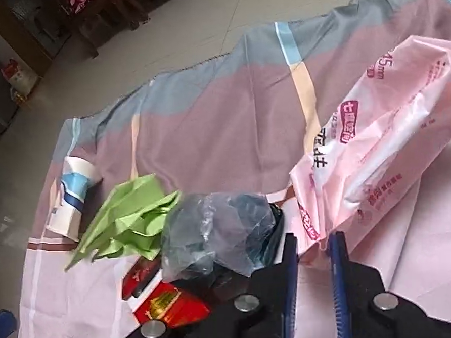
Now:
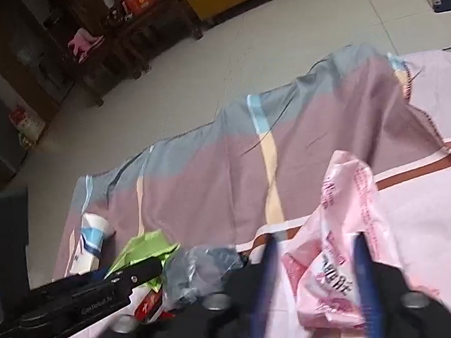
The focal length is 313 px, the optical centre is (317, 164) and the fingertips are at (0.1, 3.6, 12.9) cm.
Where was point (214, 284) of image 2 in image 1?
[238, 247]
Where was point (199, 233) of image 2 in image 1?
[210, 178]
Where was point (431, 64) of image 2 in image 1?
out of view
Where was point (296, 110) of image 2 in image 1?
[335, 42]
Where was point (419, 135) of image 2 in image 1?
out of view
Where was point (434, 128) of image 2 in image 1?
out of view
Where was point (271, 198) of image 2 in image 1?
[311, 136]
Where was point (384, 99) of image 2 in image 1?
[448, 34]
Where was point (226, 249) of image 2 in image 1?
[253, 198]
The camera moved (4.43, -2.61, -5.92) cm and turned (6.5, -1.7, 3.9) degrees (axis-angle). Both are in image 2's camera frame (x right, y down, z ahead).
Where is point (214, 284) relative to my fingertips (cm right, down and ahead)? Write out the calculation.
In image 1: (238, 247)
Lens distortion: too large to triangulate
Depth by eye ≈ 21.8 cm
Right of the camera ≈ -8.0 cm
Down from the camera ≈ 9.3 cm
Offset = (right, down, depth) − fingertips = (-8.0, 9.3, 21.8) − (0.1, 3.6, 12.9) = (-8.1, 5.7, 8.9) cm
Between the fingers? no
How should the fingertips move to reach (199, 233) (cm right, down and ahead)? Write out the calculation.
In image 1: (210, 178)
Lens distortion: too large to triangulate
Depth by eye ≈ 29.6 cm
Right of the camera ≈ -12.0 cm
Down from the camera ≈ 7.1 cm
Offset = (right, down, depth) − fingertips = (-12.0, 7.1, 29.6) − (0.1, 3.6, 12.9) = (-12.1, 3.5, 16.7) cm
Between the fingers? no
